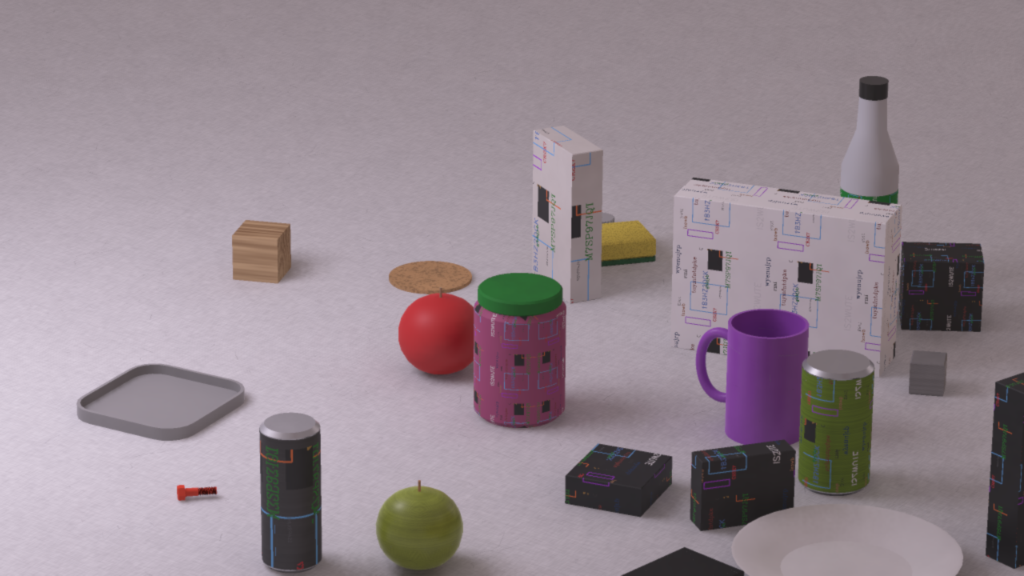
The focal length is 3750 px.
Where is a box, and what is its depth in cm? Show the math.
Location: (567, 212)
Opposite edges: (566, 301), (568, 129)
Size in the image = √((568 - 566)² + (301 - 129)²) = 172 px
True size ≈ 17.9 cm
Distance from the camera = focal length × true size / size in the image = 3750 × 17.9 / 172 = 390.3 cm
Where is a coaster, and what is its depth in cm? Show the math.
Location: (430, 277)
Opposite edges: (389, 277), (471, 277)
Size in the image = 471 - 389 = 82 px
True size ≈ 8.7 cm
Distance from the camera = focal length × true size / size in the image = 3750 × 8.7 / 82 = 397.9 cm
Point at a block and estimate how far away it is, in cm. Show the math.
Location: (927, 373)
Opposite edges: (926, 394), (929, 351)
Size in the image = √((929 - 926)² + (394 - 351)²) = 43 px
True size ≈ 4.2 cm
Distance from the camera = focal length × true size / size in the image = 3750 × 4.2 / 43 = 366.3 cm
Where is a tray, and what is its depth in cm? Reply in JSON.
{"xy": [161, 402], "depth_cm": 363.3}
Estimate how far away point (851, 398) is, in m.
3.41
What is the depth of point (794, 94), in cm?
454.0
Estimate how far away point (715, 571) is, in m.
3.21
